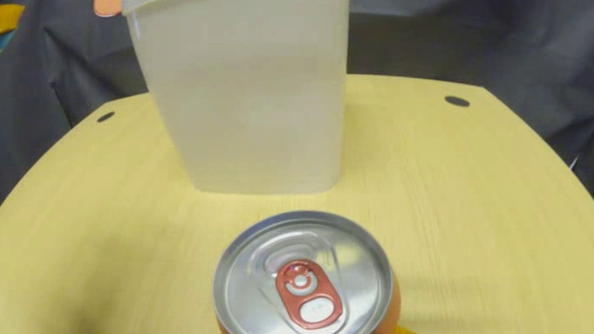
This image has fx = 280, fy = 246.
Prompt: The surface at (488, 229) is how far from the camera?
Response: 0.216 metres

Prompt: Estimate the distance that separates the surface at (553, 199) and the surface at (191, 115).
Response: 0.416 metres

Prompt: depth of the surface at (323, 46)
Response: 0.192 metres

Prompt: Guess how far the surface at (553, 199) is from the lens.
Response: 0.240 metres

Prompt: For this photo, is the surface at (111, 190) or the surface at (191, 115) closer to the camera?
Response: the surface at (191, 115)

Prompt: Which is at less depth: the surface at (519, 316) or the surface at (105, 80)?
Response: the surface at (519, 316)

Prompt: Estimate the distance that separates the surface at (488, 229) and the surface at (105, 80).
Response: 1.002 metres

